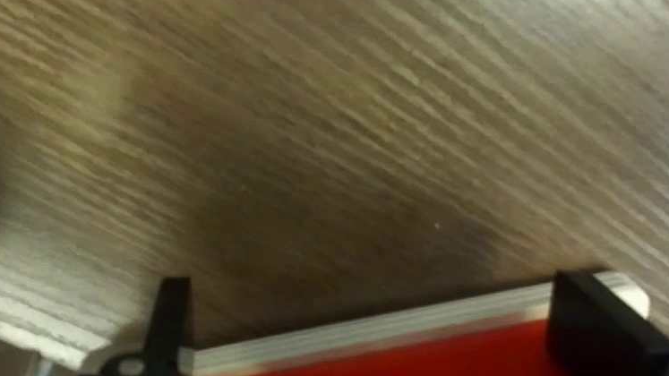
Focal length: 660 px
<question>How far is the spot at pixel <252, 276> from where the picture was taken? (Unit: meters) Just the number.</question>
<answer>0.172</answer>
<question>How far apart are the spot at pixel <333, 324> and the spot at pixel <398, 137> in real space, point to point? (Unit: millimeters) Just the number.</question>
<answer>54</answer>
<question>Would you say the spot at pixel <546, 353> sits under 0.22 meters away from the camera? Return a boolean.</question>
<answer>True</answer>
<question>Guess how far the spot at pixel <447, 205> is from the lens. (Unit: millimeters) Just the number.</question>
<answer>172</answer>
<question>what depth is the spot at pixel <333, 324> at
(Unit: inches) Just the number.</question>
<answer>7.0</answer>
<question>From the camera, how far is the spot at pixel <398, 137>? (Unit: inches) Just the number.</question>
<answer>6.4</answer>
